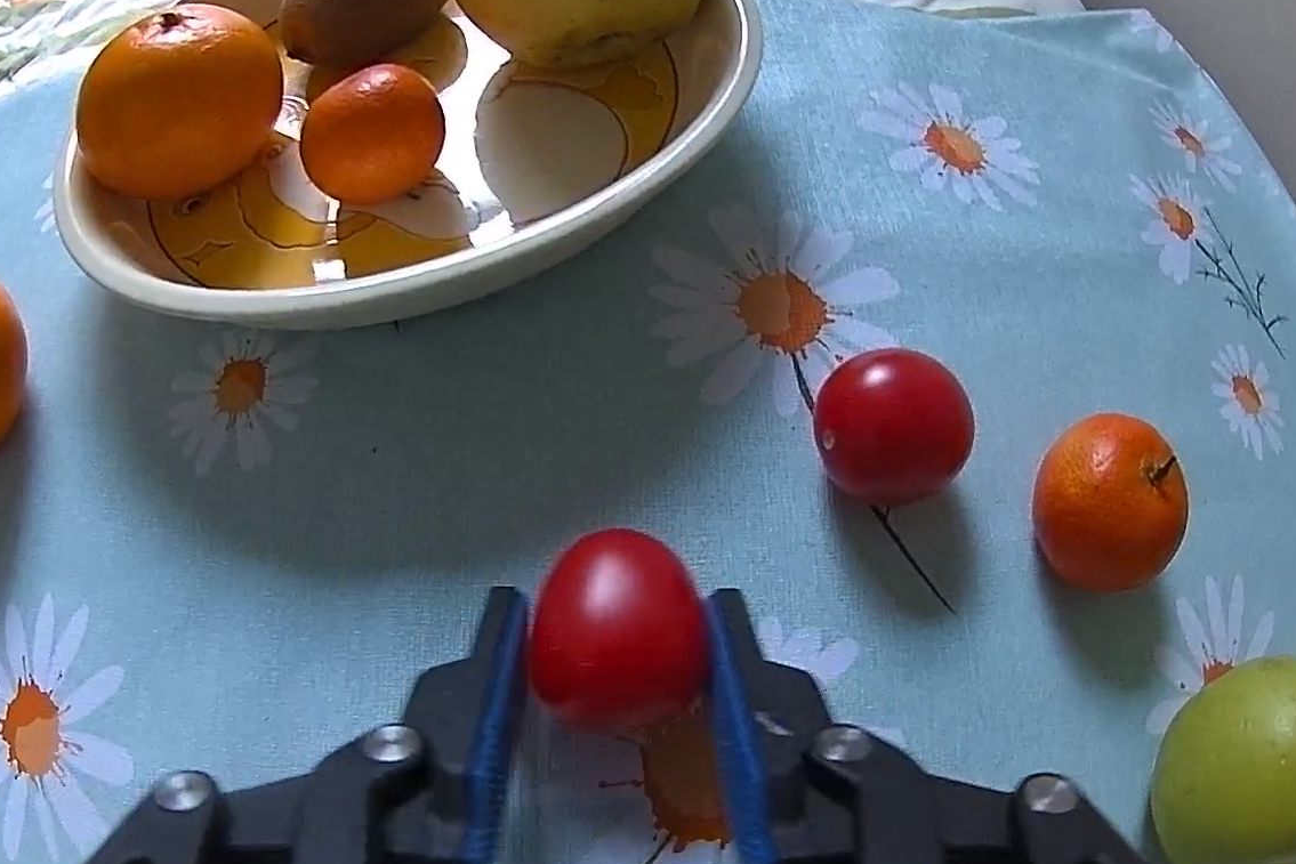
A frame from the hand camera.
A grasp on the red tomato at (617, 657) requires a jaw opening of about 1.1in.
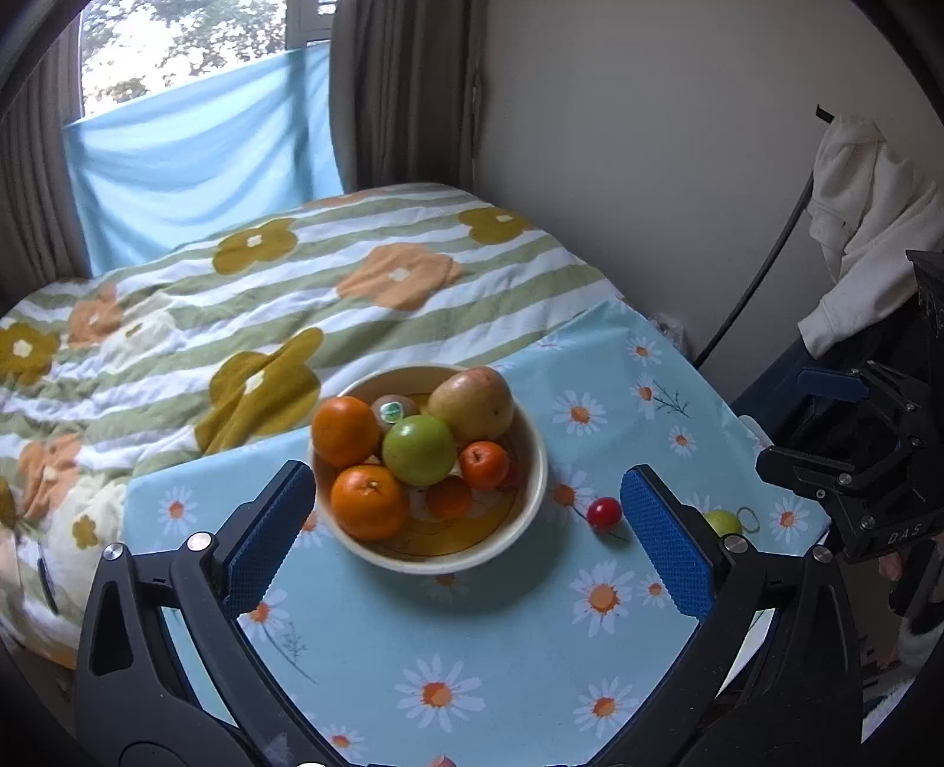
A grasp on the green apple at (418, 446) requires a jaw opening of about 2.1in.
